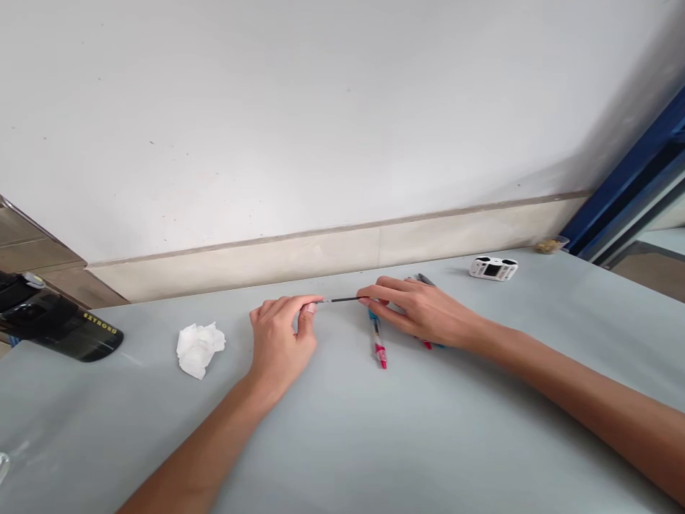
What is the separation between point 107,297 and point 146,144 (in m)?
0.818

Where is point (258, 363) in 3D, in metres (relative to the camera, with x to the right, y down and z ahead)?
(-0.100, 0.168, 0.257)

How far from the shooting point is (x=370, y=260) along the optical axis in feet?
1.635

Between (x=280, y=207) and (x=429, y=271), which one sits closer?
(x=280, y=207)

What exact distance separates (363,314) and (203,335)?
261mm

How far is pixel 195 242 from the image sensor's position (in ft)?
1.271

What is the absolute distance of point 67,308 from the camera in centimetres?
25.6

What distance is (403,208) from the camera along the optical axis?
435mm

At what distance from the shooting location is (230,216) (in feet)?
1.205

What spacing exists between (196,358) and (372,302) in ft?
0.911

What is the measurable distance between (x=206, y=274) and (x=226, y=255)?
90 mm

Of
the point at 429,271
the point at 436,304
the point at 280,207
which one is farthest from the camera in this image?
the point at 429,271

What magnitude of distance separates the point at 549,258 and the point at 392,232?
0.952ft

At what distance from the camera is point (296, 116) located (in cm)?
30.8

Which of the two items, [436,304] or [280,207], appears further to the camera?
[280,207]

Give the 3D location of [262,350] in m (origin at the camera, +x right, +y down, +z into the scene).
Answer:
(-0.095, 0.149, 0.261)

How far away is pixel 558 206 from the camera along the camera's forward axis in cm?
49.2

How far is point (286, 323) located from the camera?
27.3 cm

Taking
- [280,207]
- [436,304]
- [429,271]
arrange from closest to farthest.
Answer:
[436,304] < [280,207] < [429,271]

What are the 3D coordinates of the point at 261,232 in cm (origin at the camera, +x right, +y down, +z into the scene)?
(-15.1, -6.1, 40.6)

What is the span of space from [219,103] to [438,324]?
45.3 cm

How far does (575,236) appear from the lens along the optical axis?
527mm
